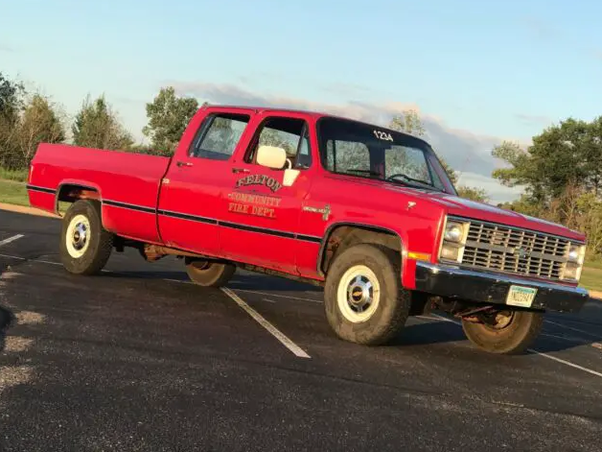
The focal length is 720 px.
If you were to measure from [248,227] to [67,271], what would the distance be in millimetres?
3137

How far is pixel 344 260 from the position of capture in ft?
21.3

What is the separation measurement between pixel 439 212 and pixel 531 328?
6.16 ft

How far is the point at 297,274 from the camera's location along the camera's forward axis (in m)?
7.07

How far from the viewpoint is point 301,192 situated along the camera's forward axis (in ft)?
22.6

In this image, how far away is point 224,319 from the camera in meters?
7.07

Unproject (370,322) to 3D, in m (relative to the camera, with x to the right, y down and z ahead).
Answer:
(0.60, 0.84, 6.27)

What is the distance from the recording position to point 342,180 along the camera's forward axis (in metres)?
6.72

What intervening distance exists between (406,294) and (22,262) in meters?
5.71

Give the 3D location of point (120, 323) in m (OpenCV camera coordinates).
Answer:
(-1.53, 0.83, 6.12)

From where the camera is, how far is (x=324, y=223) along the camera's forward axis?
6637 mm

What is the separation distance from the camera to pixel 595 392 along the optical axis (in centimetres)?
585

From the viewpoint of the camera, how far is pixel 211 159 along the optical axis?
7831 mm

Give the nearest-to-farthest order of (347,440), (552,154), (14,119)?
(347,440), (14,119), (552,154)

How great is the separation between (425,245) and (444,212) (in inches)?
12.3

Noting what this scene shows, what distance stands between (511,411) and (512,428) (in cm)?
47

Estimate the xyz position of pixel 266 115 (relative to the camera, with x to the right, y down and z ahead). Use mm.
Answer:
(-374, -1178, 7724)

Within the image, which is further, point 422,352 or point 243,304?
point 243,304

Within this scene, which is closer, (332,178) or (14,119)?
(332,178)

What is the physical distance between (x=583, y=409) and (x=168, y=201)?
4734 mm

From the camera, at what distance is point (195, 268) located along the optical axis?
31.7ft

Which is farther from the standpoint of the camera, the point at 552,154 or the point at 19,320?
the point at 552,154

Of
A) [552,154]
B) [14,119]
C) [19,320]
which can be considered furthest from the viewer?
[552,154]
